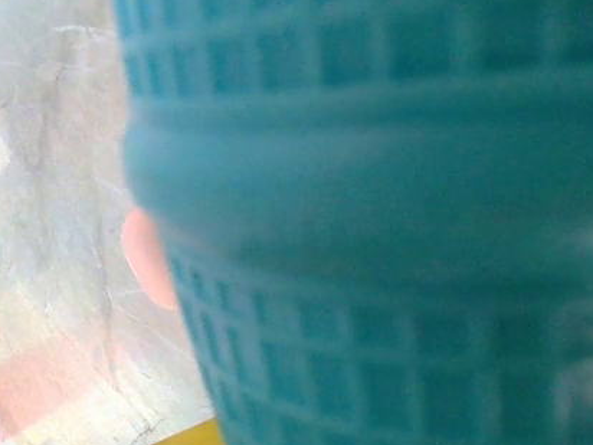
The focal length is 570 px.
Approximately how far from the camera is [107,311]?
0.159 m

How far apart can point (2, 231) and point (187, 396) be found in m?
0.100

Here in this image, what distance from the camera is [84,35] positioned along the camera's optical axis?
0.374 ft

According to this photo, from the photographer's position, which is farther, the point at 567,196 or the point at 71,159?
the point at 71,159

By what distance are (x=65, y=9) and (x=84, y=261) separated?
69 mm

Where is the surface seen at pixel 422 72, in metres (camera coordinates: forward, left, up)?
(0.047, -0.011, 0.013)

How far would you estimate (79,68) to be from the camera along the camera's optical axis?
4.72 inches

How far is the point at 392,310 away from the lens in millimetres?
53

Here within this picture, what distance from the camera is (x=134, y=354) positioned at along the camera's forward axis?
0.157 meters

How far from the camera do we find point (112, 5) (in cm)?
10.3

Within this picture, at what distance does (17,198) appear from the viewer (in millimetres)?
174

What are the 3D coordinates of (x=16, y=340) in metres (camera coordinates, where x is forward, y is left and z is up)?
(0.240, 0.116, -0.049)

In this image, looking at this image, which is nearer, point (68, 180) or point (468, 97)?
point (468, 97)

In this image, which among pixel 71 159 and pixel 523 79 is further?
pixel 71 159

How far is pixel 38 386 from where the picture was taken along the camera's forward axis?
9.62 inches

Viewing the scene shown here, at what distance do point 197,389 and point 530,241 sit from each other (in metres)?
0.108

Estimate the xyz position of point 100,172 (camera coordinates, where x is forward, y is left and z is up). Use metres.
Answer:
(0.131, 0.045, 0.012)

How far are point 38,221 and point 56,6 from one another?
0.074 metres

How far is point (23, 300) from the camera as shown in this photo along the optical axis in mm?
210

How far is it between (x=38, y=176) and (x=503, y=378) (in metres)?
0.141
